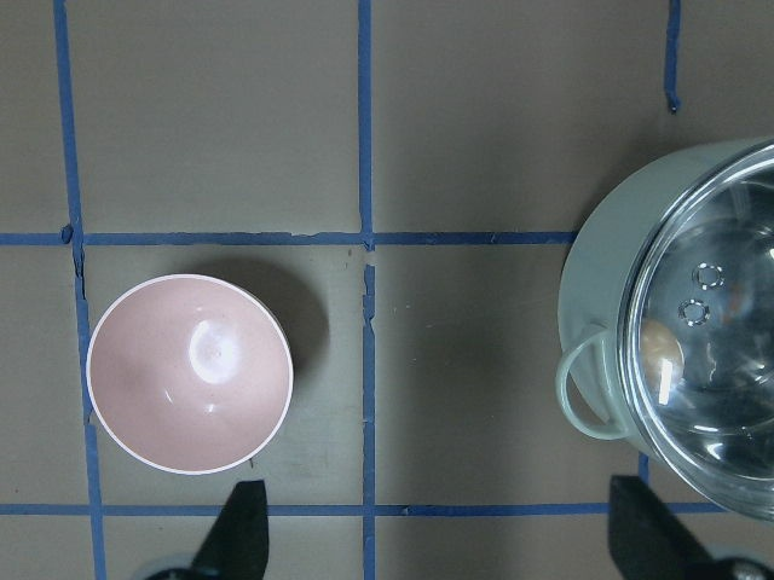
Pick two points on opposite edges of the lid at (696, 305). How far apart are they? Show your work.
True size ≈ 19.1 cm
Edges: (696, 183), (696, 488)
Size in pixels = 488 − 183 = 305 px
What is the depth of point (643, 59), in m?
0.44
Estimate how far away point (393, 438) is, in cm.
48.4
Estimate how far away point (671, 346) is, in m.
0.43
